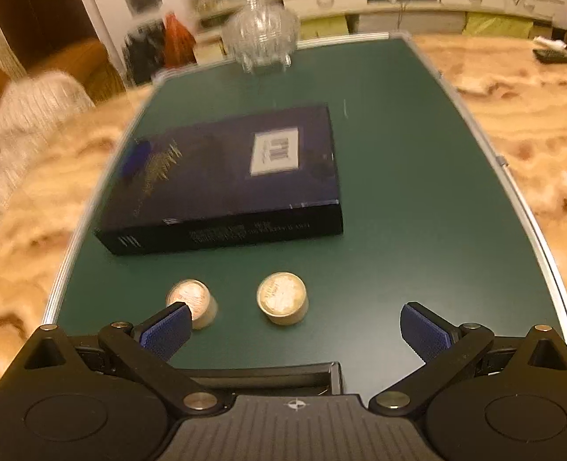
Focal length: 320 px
range to the marble tabletop located at [565, 134]: 36 cm
pixel [52, 286] to the marble tabletop located at [565, 134] dist: 81 cm
pixel [320, 273] distance from lens: 30 cm
range pixel [100, 351] to pixel [320, 273]: 24 cm
larger camera distance pixel [413, 190] or pixel [100, 351]: pixel [413, 190]
camera depth of pixel [52, 286]: 38 cm
sensor-to-pixel [245, 54] distance: 56 cm
pixel [315, 189] distance from lens: 30 cm
